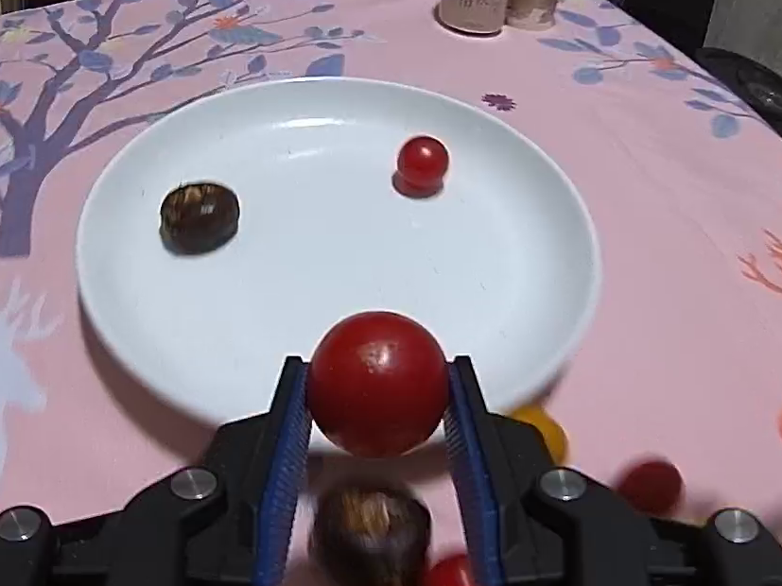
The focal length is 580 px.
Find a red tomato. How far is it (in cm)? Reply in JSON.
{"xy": [375, 384], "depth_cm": 10.6}
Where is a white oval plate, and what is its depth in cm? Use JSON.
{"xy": [491, 264], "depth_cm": 30.2}
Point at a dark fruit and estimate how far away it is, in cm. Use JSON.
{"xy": [371, 533], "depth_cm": 18.2}
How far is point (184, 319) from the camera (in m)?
0.257
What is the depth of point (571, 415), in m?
0.246
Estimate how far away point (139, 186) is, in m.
0.300
